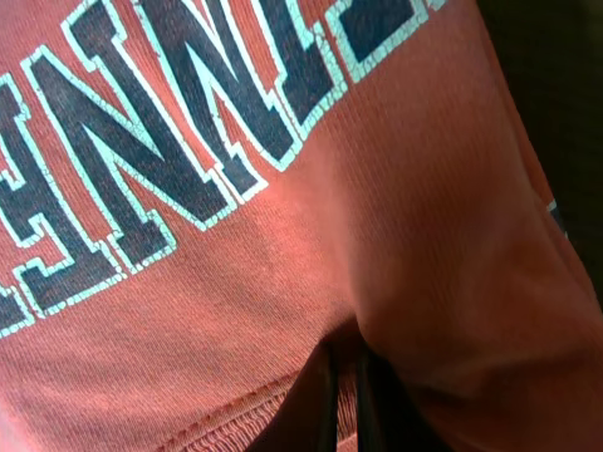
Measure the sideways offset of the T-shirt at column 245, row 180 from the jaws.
left 20 mm
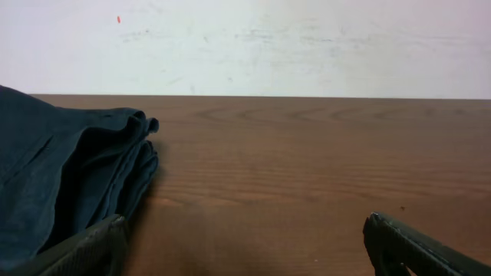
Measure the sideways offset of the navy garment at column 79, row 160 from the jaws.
left 145 mm
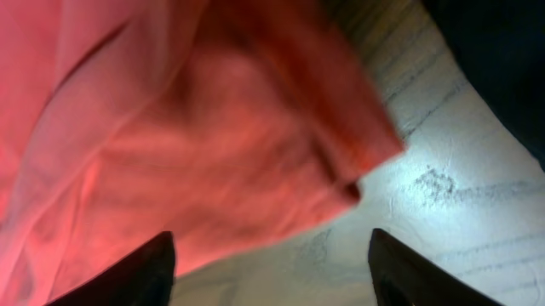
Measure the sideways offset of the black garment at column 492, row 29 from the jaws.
right 67 mm
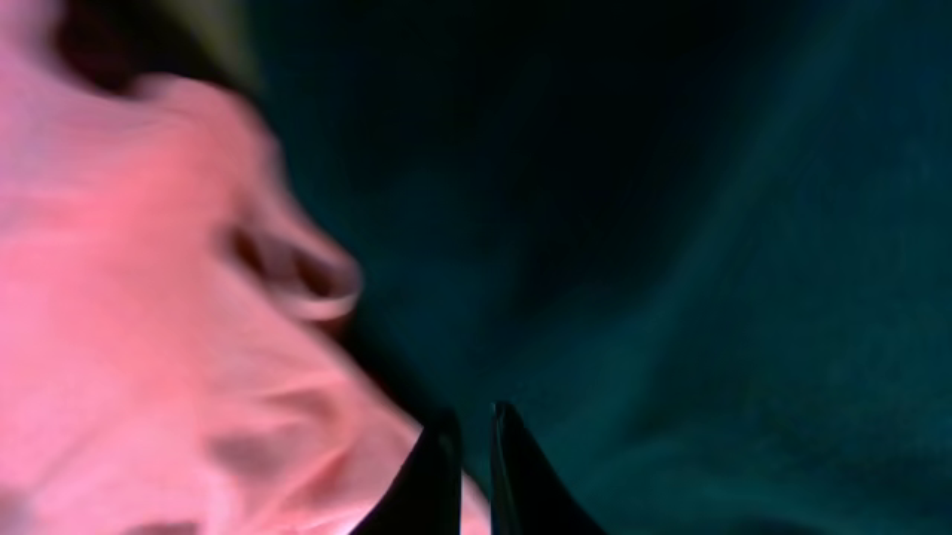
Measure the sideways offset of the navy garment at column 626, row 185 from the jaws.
right 33 mm
